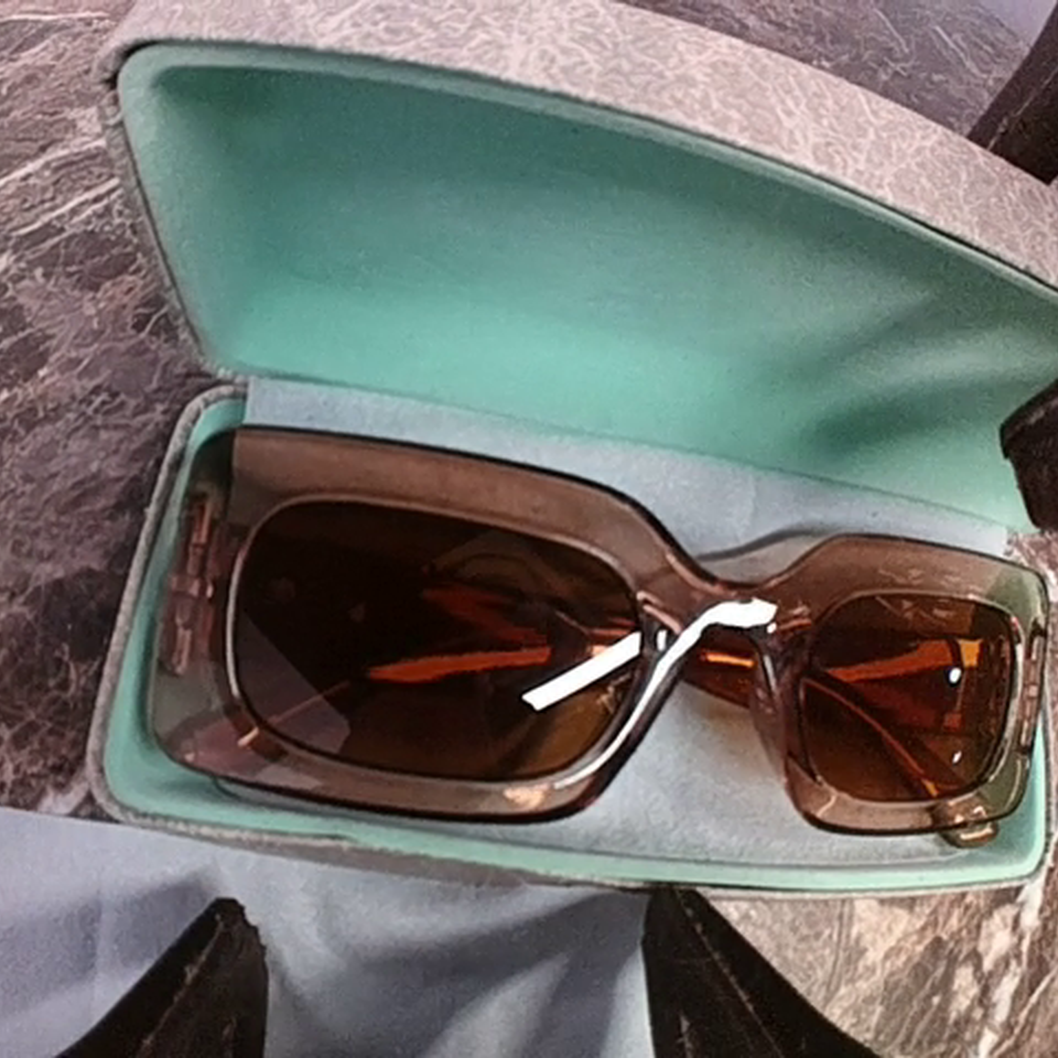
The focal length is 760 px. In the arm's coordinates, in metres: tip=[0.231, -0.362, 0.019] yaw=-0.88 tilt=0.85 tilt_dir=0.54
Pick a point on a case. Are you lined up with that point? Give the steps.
Case: at (583, 219)
Where the gripper would land if lowered vertically: (448, 927)
Gap right in the image ≈ 0.004 m
Gap up in the image ≈ 0.068 m
Image right, in the arm's axes = (cos(yaw), sin(yaw)) = (cos(-0.88), sin(-0.88)) = (0.637, -0.771)
Image up, in the arm's axes = (-sin(yaw), cos(yaw)) = (0.771, 0.637)
Move = gap right × image right + gap up × image up = 0.004 × (0.637, -0.771) + 0.068 × (0.771, 0.637) = (0.055, 0.040) m
New position = tip + move = (0.231, -0.362) + (0.055, 0.040) = (0.286, -0.322) m
Distance to move = √(0.055² + 0.040²) = 0.068 m
Lined up (within 0.02 m)? 0.068 ≥ 0.02, so no
